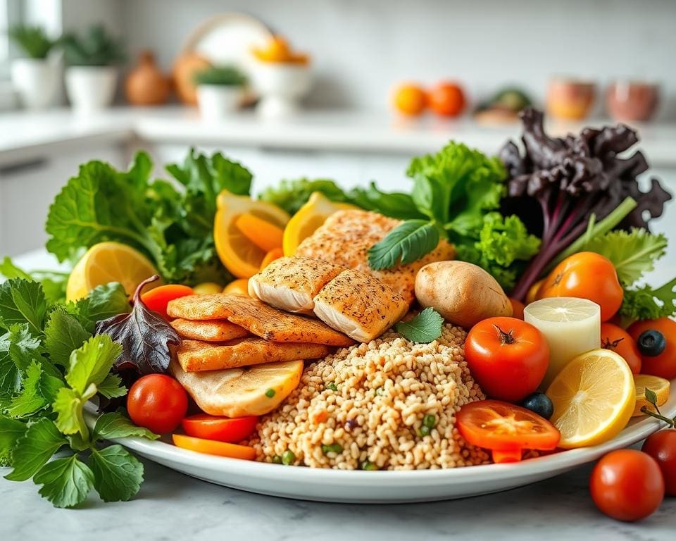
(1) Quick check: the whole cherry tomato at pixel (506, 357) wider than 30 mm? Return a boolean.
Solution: true
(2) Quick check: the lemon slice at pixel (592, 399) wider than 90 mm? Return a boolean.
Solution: false
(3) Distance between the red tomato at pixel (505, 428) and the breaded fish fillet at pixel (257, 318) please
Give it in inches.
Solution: 6.9 in
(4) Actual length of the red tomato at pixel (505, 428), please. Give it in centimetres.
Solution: 6.2 cm
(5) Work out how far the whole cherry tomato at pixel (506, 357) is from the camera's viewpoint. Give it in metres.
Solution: 0.815 m
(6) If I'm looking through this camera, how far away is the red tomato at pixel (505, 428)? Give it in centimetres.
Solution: 77.5 cm
